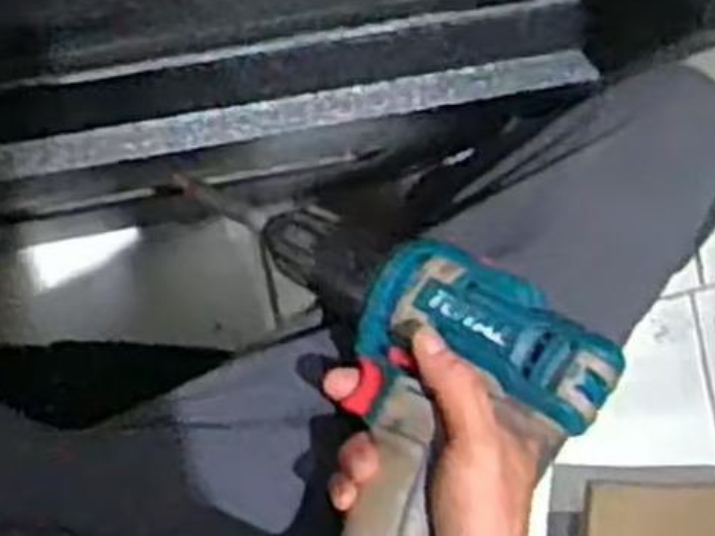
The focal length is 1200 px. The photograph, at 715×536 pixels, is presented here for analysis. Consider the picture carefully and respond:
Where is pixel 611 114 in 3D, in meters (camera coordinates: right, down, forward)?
(0.123, -0.074, 0.608)

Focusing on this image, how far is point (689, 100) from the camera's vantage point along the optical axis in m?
0.619

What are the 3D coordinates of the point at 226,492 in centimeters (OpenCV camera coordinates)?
(-6.5, 11.2, 58.5)

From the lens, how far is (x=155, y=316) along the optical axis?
1072 mm

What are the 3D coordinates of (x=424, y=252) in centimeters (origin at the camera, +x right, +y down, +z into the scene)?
(3.0, -0.6, 56.0)

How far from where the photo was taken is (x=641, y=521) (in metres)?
1.084

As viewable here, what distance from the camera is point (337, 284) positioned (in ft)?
1.914

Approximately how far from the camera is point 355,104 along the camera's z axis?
1.824ft

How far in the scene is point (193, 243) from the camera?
107.2 centimetres

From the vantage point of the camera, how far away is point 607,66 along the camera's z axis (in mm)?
568

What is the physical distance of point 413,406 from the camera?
54.4cm

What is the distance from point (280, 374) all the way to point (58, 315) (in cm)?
50.5

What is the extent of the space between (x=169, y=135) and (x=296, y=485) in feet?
0.595

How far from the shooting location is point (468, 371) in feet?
1.718
